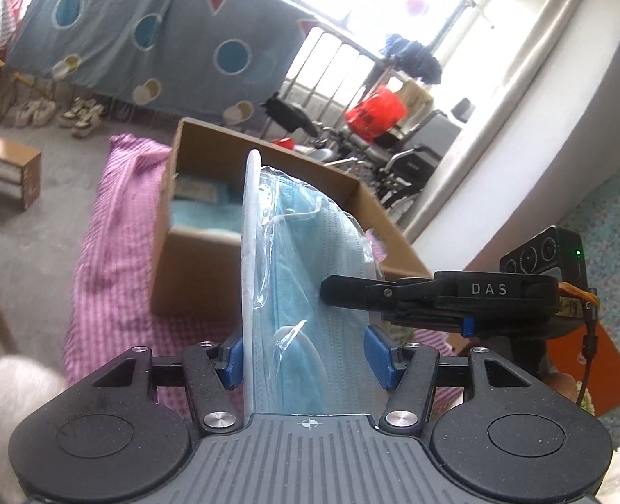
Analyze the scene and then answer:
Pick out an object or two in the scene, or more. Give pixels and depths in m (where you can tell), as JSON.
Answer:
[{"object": "open cardboard box", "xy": [195, 250], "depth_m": 0.253}, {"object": "pink checked cloth", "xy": [118, 234], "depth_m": 0.330}, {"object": "small wooden shelf", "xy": [10, 173]}]

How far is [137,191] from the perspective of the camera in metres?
0.412

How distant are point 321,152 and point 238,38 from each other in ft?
2.767

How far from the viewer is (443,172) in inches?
48.88

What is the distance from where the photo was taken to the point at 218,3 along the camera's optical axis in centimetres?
117.4

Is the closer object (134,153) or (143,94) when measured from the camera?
(134,153)

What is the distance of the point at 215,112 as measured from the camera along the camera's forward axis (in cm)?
163.3

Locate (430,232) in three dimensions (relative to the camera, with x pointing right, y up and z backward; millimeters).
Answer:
(518, 88, -1257)

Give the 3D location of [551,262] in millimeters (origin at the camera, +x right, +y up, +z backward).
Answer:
(168, -6, -165)

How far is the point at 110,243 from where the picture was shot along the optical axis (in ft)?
1.012

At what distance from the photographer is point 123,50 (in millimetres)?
1142

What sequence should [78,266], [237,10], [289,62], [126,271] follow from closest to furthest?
[78,266], [126,271], [237,10], [289,62]

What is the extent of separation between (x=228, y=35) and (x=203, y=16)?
186 millimetres

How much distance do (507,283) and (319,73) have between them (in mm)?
1953

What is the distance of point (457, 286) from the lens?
5.41 inches

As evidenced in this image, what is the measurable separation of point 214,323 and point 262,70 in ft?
5.472

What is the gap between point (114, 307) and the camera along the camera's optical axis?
0.266m

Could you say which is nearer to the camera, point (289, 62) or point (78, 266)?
point (78, 266)
